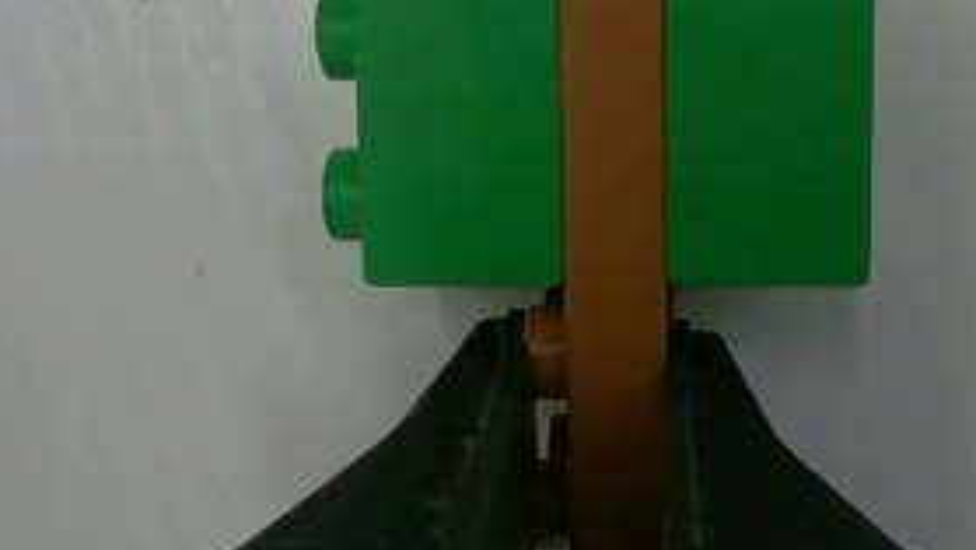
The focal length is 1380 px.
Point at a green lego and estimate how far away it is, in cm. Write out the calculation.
Location: (771, 26)
Edge pixels: (669, 115), (872, 115)
Apparent size = 872 - 669 = 203 px
True size ≈ 1.8 cm
Distance from the camera = focal length × true size / apparent size = 1380 × 1.8 / 203 = 12.2 cm
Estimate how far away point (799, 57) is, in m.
0.122
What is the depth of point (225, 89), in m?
0.154
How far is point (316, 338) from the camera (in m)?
0.158
